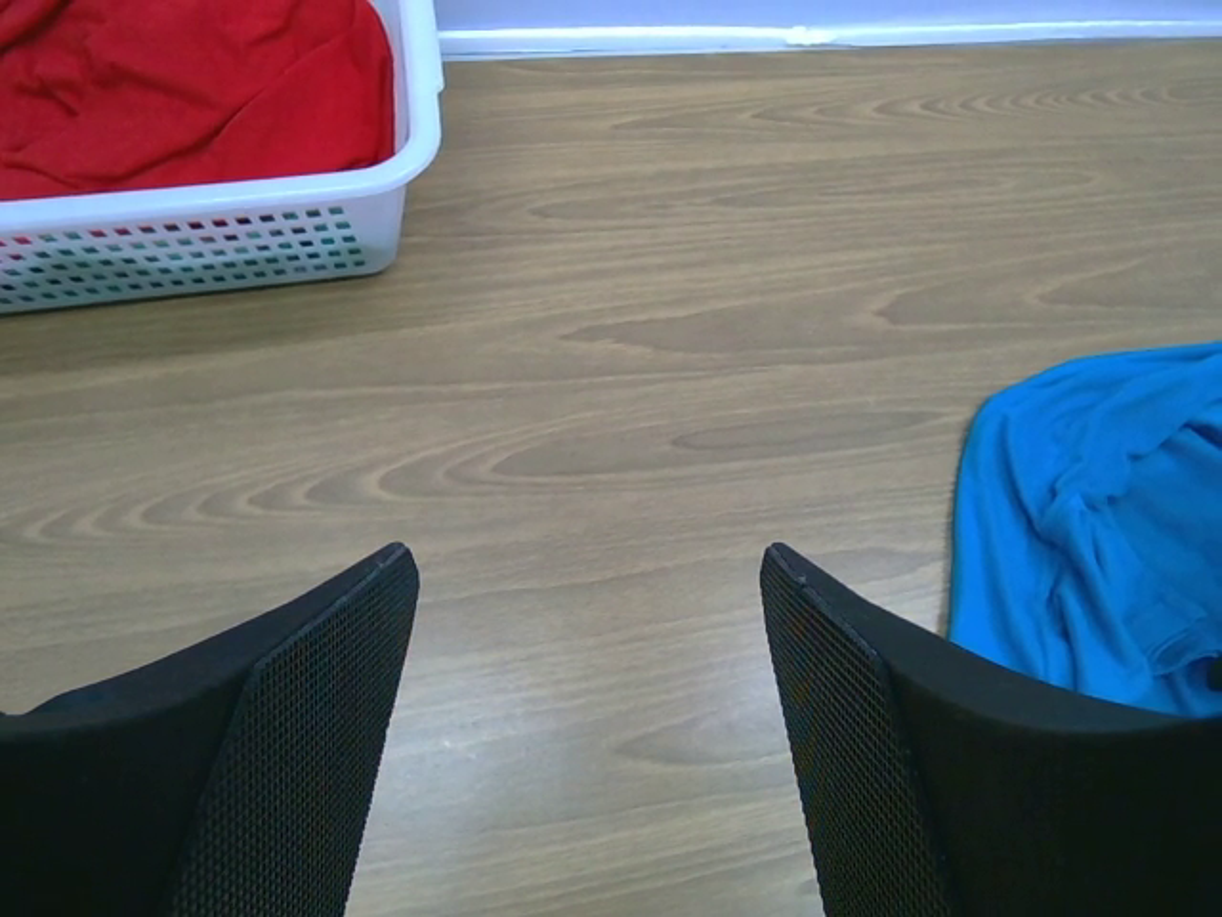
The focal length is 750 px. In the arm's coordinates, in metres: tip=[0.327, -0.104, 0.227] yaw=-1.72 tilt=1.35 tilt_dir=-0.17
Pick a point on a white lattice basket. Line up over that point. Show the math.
White lattice basket: pixel (83, 249)
Spot straight below the gripper: (562, 722)
Error right in the picture ≈ -0.228 m
Error up in the picture ≈ 0.194 m
Picture right, in the arm's axes = (cos(yaw), sin(yaw)) = (cos(-1.72), sin(-1.72)) = (-0.149, -0.989)
Picture up, in the arm's axes = (-sin(yaw), cos(yaw)) = (0.989, -0.149)
Move = error right · picture right + error up · picture up = -0.228 · (-0.149, -0.989) + 0.194 · (0.989, -0.149) = (0.226, 0.197) m
Target = tip + move = (0.327, -0.104) + (0.226, 0.197) = (0.553, 0.093) m
Length of the move = √(0.226² + 0.197²) = 0.300 m
Lined up before moving (within 0.02 m)? 0.300 ≥ 0.02, so no
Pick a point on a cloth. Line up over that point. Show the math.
Cloth: pixel (1089, 501)
Spot straight below the gripper: (562, 722)
Error right in the picture ≈ 0.280 m
Error up in the picture ≈ 0.114 m
Picture right, in the arm's axes = (cos(yaw), sin(yaw)) = (cos(-1.72), sin(-1.72)) = (-0.149, -0.989)
Picture up, in the arm's axes = (-sin(yaw), cos(yaw)) = (0.989, -0.149)
Move = error right · picture right + error up · picture up = 0.280 · (-0.149, -0.989) + 0.114 · (0.989, -0.149) = (0.071, -0.294) m
Target = tip + move = (0.327, -0.104) + (0.071, -0.294) = (0.398, -0.398) m
Length of the move = √(0.071² + (-0.294)²) = 0.302 m
Lined up before moving (within 0.02 m)? 0.302 ≥ 0.02, so no
